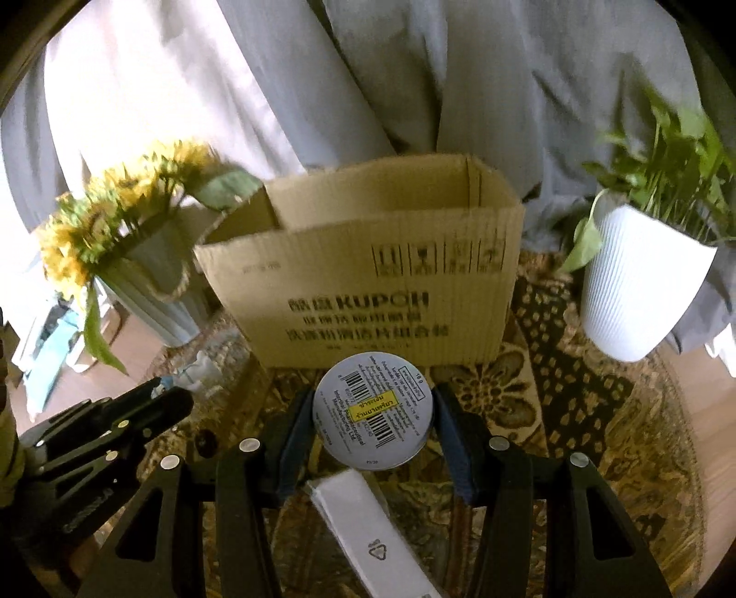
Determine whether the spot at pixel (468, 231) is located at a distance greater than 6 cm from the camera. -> Yes.
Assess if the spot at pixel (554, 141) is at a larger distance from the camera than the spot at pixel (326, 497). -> Yes.
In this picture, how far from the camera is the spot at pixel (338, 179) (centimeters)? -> Approx. 26.8 cm.
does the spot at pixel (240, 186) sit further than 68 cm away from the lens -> No.
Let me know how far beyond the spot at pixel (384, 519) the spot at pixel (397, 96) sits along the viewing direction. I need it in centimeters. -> Approx. 7.4 cm.
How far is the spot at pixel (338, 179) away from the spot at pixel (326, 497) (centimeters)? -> Approx. 28.6 cm.
